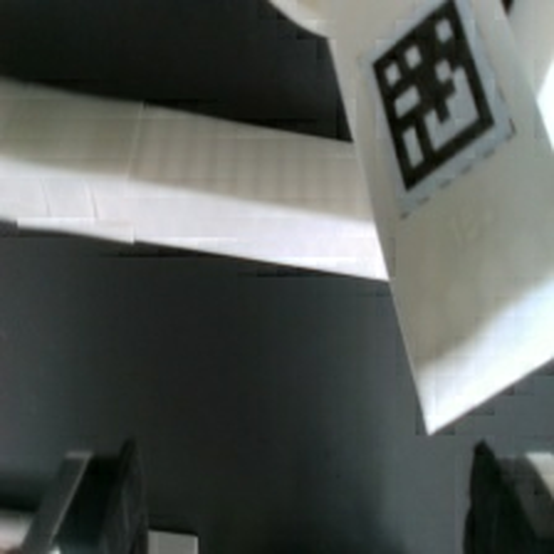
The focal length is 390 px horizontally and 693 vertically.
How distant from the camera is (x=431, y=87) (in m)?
0.088

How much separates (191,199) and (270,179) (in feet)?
0.112

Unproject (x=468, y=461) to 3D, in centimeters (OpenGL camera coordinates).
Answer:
(15.2, -8.6, -31.7)

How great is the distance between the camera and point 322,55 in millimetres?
167

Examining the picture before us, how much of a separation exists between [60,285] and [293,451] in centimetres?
18.2

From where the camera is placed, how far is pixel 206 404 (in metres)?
0.291

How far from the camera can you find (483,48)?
8.6 centimetres

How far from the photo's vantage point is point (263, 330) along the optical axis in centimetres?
25.0

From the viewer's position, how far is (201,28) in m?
0.163

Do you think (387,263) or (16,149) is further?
(16,149)

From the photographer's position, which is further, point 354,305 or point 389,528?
point 389,528

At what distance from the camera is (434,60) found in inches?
3.50

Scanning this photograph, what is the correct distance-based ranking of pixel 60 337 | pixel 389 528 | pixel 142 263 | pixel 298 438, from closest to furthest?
pixel 142 263, pixel 60 337, pixel 298 438, pixel 389 528

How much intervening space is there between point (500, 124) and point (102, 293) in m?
0.221

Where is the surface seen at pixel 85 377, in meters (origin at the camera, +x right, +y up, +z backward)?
(-0.139, -0.042, -0.278)

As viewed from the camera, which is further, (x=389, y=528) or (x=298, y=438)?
(x=389, y=528)

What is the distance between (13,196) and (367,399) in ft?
0.727

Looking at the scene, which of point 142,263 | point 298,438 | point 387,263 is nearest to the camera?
point 387,263

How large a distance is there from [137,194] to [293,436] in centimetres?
18.5

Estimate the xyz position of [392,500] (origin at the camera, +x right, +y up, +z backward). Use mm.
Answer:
(100, -116, -354)

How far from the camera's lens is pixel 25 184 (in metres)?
0.161

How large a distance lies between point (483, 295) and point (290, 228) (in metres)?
0.097

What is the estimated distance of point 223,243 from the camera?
0.174 metres
